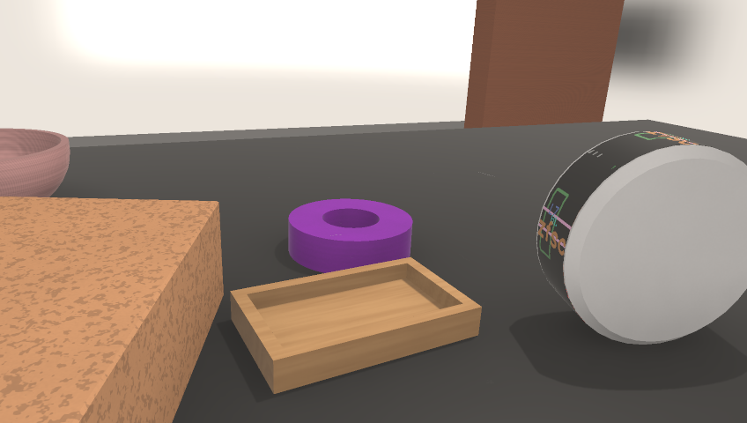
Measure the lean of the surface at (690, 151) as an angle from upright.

About 45°.

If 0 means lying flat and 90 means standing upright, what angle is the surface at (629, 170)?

About 54°.

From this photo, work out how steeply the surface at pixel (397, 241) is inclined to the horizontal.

About 90°.

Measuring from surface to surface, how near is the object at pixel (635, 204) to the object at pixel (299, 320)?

About 3 centimeters.

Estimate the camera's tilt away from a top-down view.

About 71°.

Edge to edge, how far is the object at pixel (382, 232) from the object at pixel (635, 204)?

About 7 centimeters.

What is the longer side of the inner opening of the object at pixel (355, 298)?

About 8 centimeters.

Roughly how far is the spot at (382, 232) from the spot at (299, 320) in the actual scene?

About 8 centimeters.

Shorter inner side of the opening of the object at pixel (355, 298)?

About 4 centimeters.

